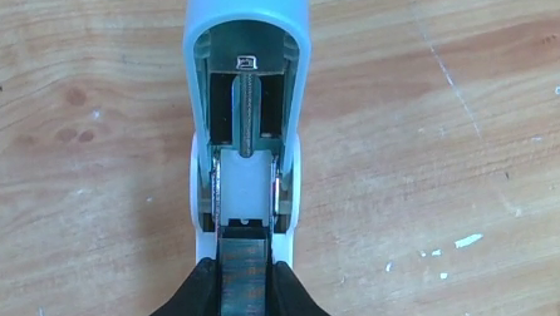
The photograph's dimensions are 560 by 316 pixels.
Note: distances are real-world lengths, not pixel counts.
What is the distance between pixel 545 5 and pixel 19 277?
0.580 feet

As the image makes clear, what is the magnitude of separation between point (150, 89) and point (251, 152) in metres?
0.042

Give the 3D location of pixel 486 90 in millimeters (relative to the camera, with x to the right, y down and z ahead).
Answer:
(62, -20, 171)

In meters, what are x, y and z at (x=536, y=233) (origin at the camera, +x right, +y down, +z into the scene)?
(0.081, 0.024, 0.175)

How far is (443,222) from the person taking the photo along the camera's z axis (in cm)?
17.0

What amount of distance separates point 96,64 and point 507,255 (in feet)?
0.453

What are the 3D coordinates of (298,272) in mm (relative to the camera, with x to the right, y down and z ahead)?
(5, 35, 163)

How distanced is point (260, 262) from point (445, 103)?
0.251 feet

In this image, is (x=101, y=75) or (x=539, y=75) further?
(x=539, y=75)

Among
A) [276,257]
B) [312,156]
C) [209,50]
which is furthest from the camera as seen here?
[312,156]

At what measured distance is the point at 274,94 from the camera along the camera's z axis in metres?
0.127

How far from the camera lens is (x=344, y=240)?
165 mm

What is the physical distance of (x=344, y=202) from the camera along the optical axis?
0.165 metres

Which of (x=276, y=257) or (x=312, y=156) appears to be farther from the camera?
(x=312, y=156)

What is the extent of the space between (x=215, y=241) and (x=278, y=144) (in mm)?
30

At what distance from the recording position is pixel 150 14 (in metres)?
0.154

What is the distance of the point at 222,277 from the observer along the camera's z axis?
0.135 m

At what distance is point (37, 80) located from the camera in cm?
15.0

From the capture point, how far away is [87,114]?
0.152 meters

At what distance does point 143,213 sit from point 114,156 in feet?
0.061

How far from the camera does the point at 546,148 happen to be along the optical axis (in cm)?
17.5

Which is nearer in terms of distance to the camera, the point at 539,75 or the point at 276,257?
the point at 276,257

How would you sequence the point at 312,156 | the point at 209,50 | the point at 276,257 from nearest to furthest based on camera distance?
the point at 209,50 < the point at 276,257 < the point at 312,156
